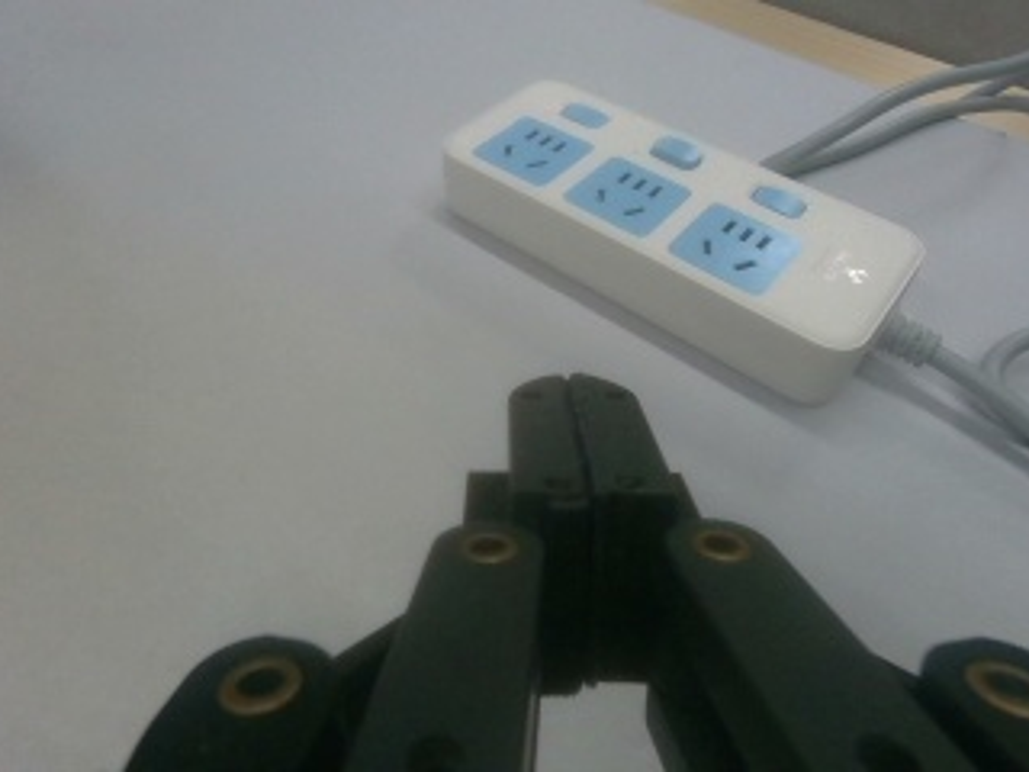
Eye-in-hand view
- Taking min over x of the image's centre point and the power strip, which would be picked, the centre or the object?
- The centre
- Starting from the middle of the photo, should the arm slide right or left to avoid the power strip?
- Left
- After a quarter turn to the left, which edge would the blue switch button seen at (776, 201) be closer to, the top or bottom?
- Top
